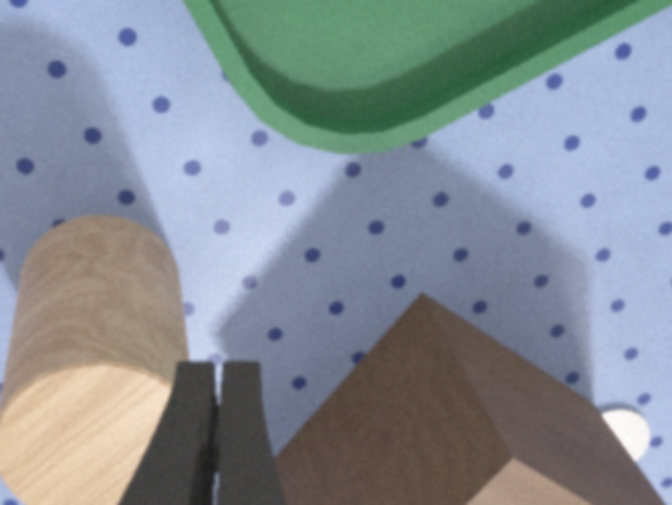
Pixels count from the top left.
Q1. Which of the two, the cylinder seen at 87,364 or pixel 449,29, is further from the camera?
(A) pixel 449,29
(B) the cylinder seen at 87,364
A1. A

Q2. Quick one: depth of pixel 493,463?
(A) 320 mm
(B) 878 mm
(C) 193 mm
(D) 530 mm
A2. C

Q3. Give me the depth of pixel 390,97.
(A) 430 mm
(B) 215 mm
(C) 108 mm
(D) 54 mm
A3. B

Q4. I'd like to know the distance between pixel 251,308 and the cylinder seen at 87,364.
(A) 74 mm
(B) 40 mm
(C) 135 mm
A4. A

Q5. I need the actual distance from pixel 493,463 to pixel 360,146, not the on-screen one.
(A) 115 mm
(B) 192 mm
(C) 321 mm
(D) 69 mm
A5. D

